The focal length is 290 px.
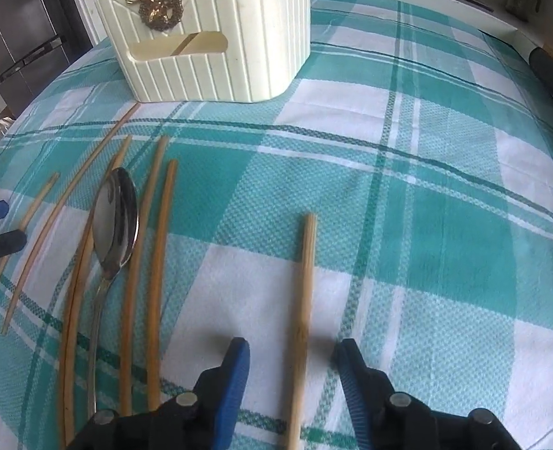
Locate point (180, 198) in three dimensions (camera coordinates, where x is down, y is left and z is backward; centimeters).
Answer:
(-1.8, 5.9, -17.0)

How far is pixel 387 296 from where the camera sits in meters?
0.128

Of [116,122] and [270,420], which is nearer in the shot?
[270,420]

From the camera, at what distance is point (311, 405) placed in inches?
4.12

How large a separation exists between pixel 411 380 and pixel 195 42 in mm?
251

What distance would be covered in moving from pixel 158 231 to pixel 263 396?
10.6 cm

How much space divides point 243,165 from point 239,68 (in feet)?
0.262

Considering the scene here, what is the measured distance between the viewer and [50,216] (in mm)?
179

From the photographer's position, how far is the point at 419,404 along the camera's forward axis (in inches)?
2.51

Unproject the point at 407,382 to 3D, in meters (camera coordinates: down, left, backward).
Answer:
(0.069, -0.060, -0.104)

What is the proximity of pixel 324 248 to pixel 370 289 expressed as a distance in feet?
0.103

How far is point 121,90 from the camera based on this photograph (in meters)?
0.269

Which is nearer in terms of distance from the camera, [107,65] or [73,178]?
[73,178]

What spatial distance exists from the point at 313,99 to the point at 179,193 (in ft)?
0.419

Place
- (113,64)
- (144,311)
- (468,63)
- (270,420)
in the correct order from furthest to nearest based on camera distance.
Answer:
(113,64) > (468,63) > (144,311) > (270,420)

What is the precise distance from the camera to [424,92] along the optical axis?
21.9 cm

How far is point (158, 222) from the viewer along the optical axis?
16.0 centimetres

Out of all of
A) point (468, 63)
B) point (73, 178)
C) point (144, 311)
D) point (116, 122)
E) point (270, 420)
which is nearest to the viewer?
point (270, 420)

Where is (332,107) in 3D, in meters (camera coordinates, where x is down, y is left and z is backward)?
(-0.093, -0.042, -0.206)

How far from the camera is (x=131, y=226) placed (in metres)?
0.148

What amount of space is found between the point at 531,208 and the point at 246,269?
20.8 centimetres

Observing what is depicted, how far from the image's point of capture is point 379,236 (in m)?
0.145

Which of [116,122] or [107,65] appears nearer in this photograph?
[116,122]
